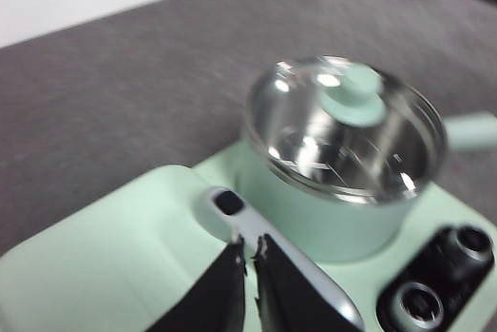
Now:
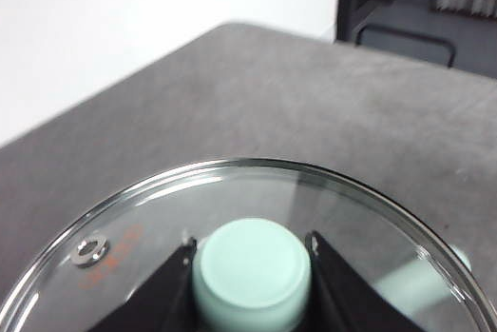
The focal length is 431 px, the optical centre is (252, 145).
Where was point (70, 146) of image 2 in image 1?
[201, 15]
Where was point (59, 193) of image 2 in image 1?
[192, 45]
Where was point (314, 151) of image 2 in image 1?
[395, 62]
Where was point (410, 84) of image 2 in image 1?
out of view
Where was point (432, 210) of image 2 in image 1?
hidden
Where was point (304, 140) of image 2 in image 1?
[389, 52]
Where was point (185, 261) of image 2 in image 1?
on the gripper
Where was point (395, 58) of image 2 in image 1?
[491, 7]
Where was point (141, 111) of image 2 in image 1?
[258, 2]
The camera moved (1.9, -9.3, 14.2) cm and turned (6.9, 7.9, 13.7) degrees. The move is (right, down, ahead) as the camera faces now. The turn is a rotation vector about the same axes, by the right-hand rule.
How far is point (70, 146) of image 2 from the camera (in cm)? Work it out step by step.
In image 1: (201, 15)
Lens distortion: small
Without the rotation = (201, 15) rotated by (-6.9, -7.9, -13.7) degrees = (118, 89)
Shift in y = 89 − 146 = -57 px
Pixels from centre = 89 − 145 = -56 px
Depth = (focal length × move down − pixels from centre × move ahead) ÷ shift = (431 × (-9.3) − (-56) × 14.2) ÷ (-57) = (-4008.3 − (-795.2)) ÷ (-57) = -3213.1 ÷ (-57) = 56.4 cm
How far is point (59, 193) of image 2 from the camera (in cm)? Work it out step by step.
In image 1: (192, 45)
Lens distortion: small
Without the rotation = (192, 45) rotated by (-6.9, -7.9, -13.7) degrees = (116, 120)
Shift in y = 120 − 193 = -73 px
Pixels from centre = 120 − 145 = -25 px
Depth = (focal length × move down − pixels from centre × move ahead) ÷ shift = (431 × (-9.3) − (-25) × 14.2) ÷ (-73) = (-4008.3 − (-355)) ÷ (-73) = -3653.3 ÷ (-73) = 50.0 cm
